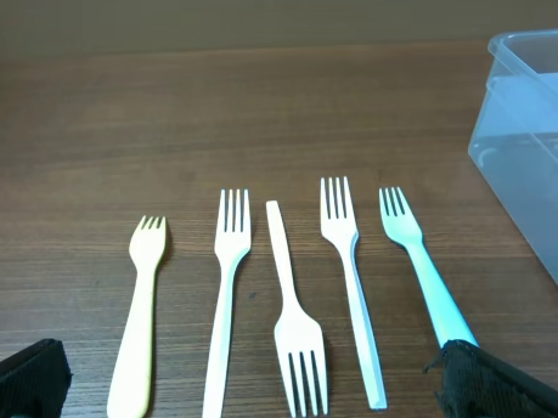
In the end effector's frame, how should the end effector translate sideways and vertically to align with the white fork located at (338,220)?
Right 0.063 m and down 0.062 m.
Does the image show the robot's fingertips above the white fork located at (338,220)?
Nope.
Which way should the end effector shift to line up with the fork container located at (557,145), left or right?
right
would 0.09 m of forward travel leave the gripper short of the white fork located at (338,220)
Yep.
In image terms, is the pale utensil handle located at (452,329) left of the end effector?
Nope.
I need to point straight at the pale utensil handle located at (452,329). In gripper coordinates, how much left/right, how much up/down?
Right 0.117 m and down 0.089 m.
